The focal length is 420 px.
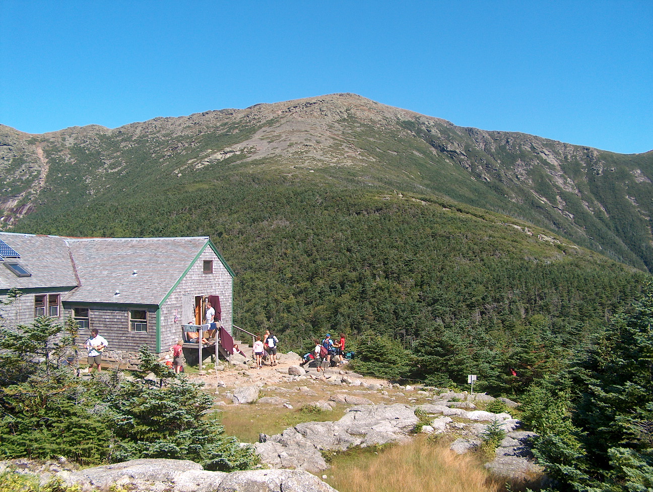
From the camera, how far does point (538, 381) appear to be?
14656 millimetres

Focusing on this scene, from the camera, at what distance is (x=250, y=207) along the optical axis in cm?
6388

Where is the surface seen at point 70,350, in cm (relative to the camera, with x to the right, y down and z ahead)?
(-552, 226, 913)

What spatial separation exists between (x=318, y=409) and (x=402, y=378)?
6.79m

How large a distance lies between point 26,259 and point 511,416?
19311 mm

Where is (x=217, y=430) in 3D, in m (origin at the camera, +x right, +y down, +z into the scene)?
(-1.91, 3.23, 7.42)

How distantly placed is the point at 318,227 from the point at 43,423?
5073 centimetres

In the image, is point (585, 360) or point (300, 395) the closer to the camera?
point (585, 360)

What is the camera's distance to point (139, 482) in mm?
5508

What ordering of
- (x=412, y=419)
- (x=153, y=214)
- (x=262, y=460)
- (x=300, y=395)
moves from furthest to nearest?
(x=153, y=214) > (x=300, y=395) > (x=412, y=419) > (x=262, y=460)

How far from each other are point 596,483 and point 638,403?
1728 mm

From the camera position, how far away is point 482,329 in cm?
3062

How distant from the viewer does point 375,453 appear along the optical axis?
29.3ft

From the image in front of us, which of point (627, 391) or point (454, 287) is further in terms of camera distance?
point (454, 287)

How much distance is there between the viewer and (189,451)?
7.08 m

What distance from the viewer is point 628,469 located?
16.7 ft

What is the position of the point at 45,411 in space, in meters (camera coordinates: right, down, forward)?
(-4.65, 2.74, 7.00)

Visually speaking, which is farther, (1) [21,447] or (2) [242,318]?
(2) [242,318]

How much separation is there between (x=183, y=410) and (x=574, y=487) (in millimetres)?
6143

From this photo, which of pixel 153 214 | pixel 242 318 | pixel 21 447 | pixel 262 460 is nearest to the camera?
pixel 21 447

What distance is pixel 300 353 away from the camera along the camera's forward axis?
24672mm

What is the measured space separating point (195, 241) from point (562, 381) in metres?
16.0

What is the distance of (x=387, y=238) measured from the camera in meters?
52.5
